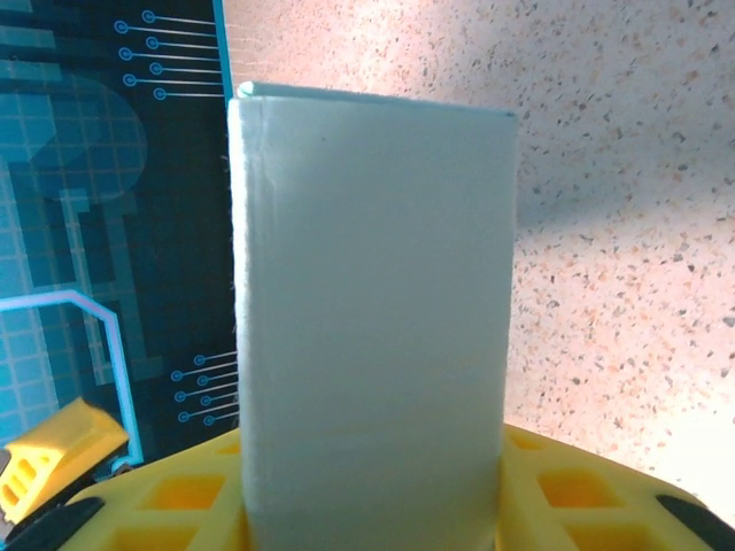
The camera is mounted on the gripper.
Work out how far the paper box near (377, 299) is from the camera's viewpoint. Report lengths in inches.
Close to 2.4 inches.
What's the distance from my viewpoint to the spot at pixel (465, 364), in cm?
Its depth is about 6.7 centimetres.
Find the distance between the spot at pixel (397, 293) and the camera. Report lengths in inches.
Roughly 2.5 inches.
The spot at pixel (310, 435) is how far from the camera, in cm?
Close to 6.2 centimetres.
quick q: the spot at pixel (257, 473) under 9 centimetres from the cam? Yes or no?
yes
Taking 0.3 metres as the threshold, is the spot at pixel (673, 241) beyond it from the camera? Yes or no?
no
